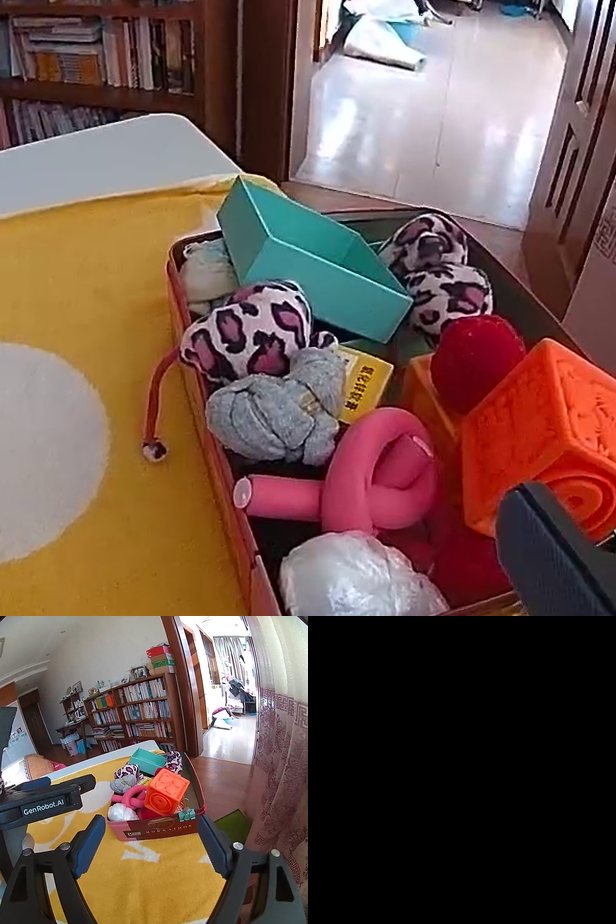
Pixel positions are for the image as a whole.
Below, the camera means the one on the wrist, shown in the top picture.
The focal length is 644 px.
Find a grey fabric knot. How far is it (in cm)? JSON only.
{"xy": [276, 416], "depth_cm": 22.0}
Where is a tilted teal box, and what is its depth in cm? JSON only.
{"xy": [306, 265], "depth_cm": 28.8}
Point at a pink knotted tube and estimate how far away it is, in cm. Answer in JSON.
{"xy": [376, 484], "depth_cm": 23.0}
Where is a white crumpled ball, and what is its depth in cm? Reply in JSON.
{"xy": [354, 589], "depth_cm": 18.2}
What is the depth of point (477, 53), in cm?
316.0
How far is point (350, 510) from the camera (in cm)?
20.8
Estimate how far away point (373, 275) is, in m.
0.346
